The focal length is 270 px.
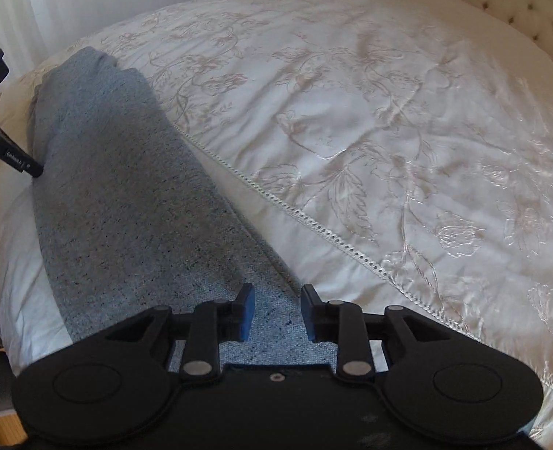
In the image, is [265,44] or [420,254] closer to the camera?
[420,254]

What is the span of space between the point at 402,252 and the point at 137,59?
564mm

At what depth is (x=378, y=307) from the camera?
0.681 ft

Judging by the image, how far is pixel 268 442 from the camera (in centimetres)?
3.7

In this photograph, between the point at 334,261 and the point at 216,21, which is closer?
the point at 334,261

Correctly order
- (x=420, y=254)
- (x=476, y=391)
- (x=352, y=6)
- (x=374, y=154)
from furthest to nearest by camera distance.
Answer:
(x=352, y=6) → (x=374, y=154) → (x=420, y=254) → (x=476, y=391)

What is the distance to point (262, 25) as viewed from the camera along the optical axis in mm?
490

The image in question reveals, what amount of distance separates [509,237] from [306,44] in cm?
46.2

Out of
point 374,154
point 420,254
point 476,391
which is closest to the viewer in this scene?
point 476,391

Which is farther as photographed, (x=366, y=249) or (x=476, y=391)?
(x=366, y=249)

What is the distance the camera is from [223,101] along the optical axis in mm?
337

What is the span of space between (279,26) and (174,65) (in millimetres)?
259

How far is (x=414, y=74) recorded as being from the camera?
382mm

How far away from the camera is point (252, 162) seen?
28.8cm

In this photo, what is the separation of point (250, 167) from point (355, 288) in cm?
16.1

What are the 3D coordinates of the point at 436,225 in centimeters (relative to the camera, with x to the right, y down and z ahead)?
(16.4, 0.0, 24.4)

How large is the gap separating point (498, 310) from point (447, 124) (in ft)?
0.867

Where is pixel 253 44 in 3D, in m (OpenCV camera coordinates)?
(-0.044, -0.345, 0.438)

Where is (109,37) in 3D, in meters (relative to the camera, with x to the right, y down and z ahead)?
(-0.489, -0.556, 0.545)

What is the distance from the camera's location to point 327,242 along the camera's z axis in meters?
0.242

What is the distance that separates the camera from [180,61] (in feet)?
1.326

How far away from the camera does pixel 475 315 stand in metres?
0.196

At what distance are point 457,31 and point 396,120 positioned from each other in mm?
598
